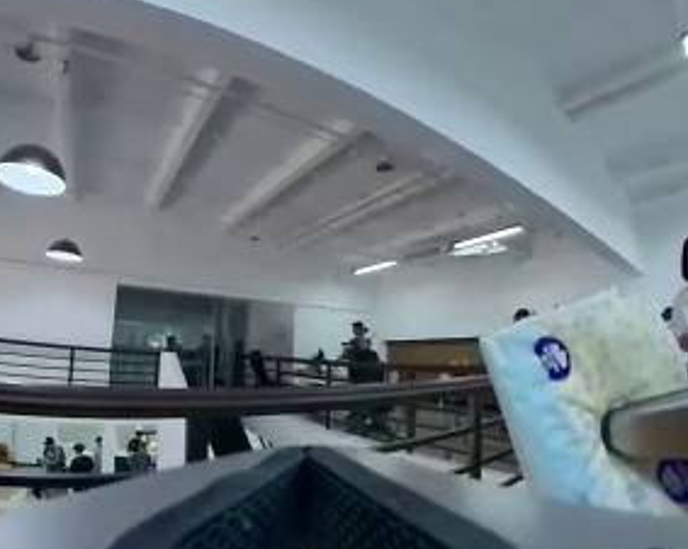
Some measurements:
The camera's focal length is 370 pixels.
[request] Find out if pixel (x=137, y=171) is farther than 1000 centimeters from the camera
Reply YES or NO.
[reply] NO
[request] I need to know: is the packet at (x=604, y=394) over 9.1 centimeters from the camera? Reply YES or NO.
[reply] YES
